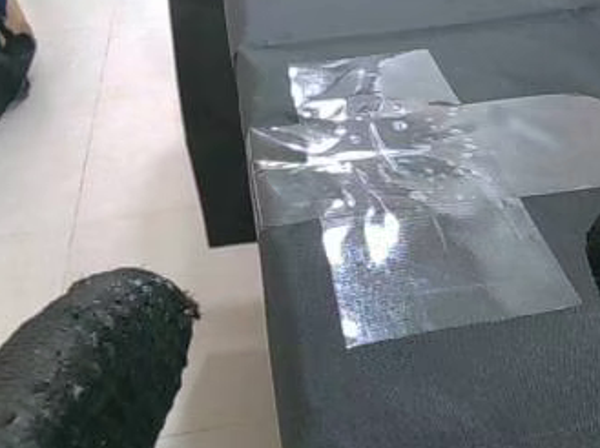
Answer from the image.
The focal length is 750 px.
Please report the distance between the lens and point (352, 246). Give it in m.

0.201 m

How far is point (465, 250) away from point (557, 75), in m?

0.109 m

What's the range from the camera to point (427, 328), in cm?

17.4 cm

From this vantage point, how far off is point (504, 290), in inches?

7.1 in

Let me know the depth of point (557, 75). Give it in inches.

10.6 in

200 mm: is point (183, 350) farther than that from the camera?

No

